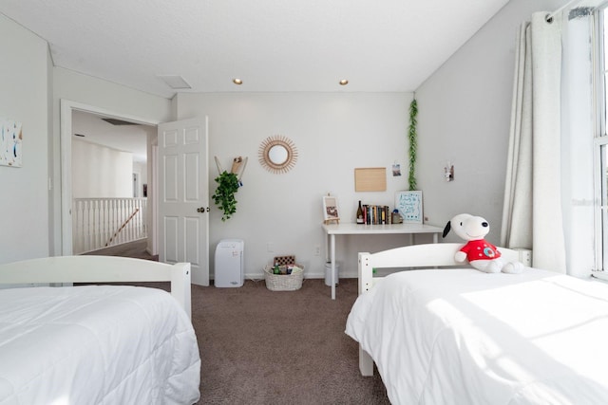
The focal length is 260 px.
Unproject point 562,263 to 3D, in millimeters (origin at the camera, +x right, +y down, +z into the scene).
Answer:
(1303, 306, 1319)

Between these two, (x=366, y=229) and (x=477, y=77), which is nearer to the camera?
(x=477, y=77)

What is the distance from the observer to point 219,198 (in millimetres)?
3031

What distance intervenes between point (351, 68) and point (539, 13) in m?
1.53

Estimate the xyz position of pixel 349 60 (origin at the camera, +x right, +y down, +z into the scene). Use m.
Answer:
(0.43, -1.36, 2.50)

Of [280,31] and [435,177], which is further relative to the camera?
[435,177]

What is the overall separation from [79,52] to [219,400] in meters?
3.08

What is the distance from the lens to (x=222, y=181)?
3012 millimetres

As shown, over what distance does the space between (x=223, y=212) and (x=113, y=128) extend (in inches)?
138

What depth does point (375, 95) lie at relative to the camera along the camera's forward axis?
3238 mm

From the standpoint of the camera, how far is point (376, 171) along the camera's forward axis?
10.7 ft

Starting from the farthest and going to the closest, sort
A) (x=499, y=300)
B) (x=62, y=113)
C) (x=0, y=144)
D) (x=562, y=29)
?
1. (x=62, y=113)
2. (x=0, y=144)
3. (x=562, y=29)
4. (x=499, y=300)

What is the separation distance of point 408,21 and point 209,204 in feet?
8.89

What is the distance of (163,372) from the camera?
101 cm

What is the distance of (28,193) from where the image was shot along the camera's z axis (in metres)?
2.06

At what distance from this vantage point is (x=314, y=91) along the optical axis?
10.6 feet

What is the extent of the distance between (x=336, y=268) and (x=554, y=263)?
6.56 ft

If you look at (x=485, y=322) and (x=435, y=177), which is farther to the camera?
(x=435, y=177)

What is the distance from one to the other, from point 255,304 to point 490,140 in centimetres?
239

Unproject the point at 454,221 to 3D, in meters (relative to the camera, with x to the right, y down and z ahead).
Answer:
(0.84, 0.11, 1.46)

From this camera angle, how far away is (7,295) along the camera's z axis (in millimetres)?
948

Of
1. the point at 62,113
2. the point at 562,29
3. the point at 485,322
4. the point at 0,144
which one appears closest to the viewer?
the point at 485,322

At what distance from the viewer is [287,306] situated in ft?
7.91
